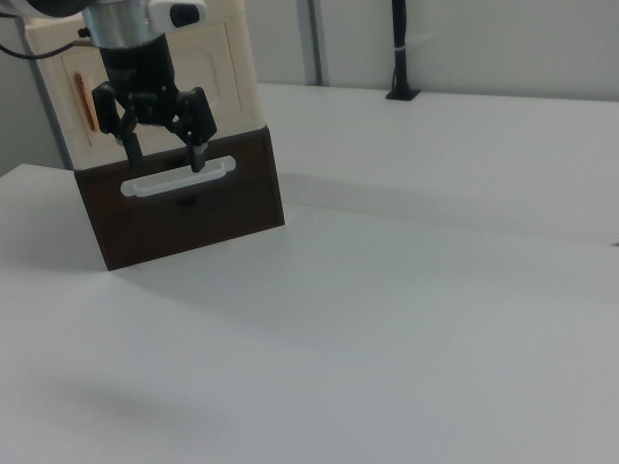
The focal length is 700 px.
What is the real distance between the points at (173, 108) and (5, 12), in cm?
20.4
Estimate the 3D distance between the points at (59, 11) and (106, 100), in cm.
19.7
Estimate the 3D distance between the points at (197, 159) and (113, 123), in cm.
12.3
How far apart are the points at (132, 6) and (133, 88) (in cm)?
9.3
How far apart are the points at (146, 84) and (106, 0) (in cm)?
9.9
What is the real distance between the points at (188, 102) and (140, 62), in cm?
6.7
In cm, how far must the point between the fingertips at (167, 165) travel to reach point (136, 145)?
4.9
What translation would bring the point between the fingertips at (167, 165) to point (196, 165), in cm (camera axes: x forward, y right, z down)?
-3.0, 4.1, 0.3
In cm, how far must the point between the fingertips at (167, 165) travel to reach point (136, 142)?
5.1
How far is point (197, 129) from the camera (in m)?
0.818
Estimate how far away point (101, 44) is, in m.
0.759
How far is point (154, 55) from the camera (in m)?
0.777
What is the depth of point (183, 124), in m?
0.833
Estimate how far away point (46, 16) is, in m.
0.666
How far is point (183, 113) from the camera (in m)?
0.843
